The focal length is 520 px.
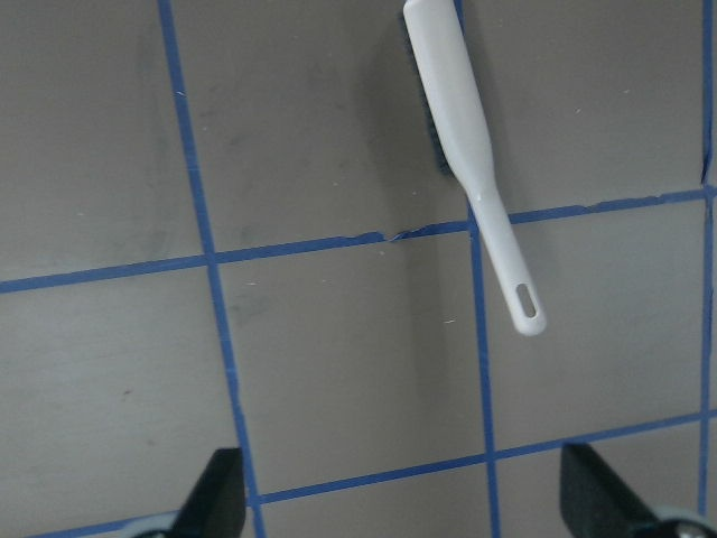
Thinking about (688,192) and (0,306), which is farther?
(688,192)

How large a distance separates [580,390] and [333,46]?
1.342ft

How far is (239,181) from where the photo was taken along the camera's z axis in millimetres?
444

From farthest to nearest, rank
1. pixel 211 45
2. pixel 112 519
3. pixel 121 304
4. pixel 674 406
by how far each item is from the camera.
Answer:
pixel 674 406, pixel 112 519, pixel 121 304, pixel 211 45

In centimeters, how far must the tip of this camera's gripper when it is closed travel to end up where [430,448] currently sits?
38.4

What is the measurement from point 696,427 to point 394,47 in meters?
0.51

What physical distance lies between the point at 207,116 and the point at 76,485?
1.178ft

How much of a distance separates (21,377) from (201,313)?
0.539 ft

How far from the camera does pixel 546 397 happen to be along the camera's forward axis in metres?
0.53

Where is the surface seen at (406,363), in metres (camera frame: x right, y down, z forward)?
(0.039, 0.094, 0.498)

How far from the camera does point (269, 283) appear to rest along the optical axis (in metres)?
0.47

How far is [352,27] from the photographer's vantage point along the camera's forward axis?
43.1 centimetres

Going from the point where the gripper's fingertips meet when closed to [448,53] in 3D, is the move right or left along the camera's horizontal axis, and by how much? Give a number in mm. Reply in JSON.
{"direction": "right", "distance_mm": 52}

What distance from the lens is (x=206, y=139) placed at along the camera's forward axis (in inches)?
17.06

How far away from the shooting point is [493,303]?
0.50 m

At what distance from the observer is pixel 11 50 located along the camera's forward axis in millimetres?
400

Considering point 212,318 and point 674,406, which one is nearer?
point 212,318

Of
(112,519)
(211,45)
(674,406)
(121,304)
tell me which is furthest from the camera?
(674,406)

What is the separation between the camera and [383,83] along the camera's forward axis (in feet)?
1.46

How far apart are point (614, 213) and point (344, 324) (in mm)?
279

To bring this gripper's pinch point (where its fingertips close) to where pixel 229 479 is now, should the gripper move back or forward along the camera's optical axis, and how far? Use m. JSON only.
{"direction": "back", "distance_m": 0.030}

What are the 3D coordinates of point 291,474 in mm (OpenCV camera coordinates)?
(-71, 204, 504)

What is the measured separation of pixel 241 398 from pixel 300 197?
7.66 inches

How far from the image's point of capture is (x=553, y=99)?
0.47 m

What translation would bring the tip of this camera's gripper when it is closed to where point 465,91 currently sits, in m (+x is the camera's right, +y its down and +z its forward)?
(0.067, -0.195, 0.242)

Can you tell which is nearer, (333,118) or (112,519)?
(333,118)

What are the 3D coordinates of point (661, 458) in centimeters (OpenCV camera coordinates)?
(32.2, 21.0, 56.0)
